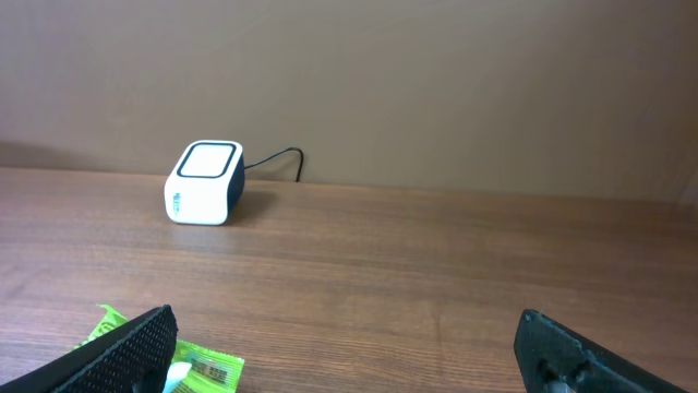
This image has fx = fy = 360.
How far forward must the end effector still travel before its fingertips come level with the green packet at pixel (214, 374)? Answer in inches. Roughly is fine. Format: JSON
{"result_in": 5}
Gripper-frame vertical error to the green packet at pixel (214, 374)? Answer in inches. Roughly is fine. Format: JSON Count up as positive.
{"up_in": -7}
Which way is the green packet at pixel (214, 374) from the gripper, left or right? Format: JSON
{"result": "left"}
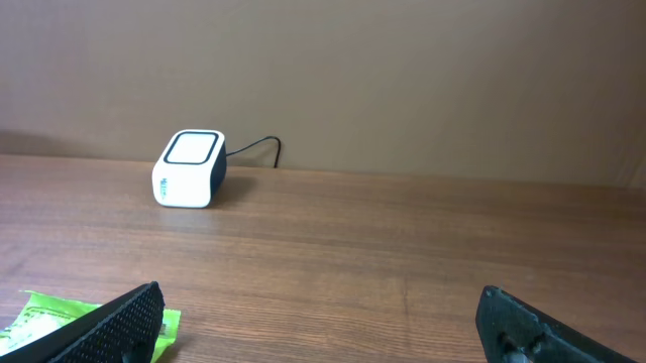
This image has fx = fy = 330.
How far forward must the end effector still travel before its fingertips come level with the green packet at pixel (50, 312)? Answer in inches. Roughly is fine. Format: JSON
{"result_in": 5}
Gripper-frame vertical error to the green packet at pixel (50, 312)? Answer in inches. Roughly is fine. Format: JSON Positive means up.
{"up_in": -6}
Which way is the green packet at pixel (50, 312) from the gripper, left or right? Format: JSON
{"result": "left"}
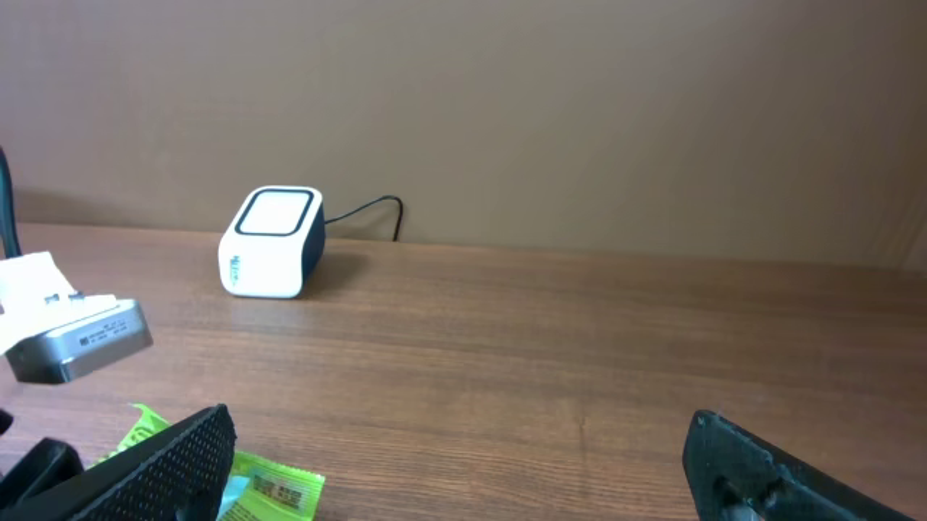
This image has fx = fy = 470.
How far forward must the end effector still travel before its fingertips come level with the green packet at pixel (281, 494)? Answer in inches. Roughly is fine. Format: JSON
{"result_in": 5}
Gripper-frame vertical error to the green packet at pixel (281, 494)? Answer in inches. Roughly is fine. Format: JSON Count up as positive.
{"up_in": -7}
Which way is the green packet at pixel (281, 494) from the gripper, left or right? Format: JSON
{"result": "left"}
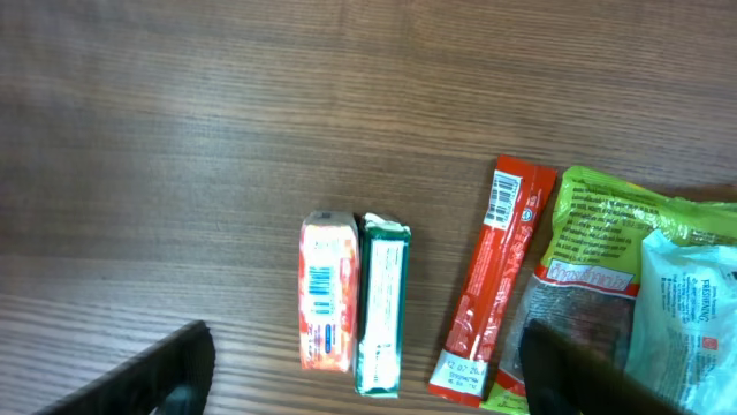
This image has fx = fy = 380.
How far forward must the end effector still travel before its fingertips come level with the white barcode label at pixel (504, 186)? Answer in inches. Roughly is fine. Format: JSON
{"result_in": 5}
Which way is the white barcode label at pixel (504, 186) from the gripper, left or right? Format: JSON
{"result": "right"}
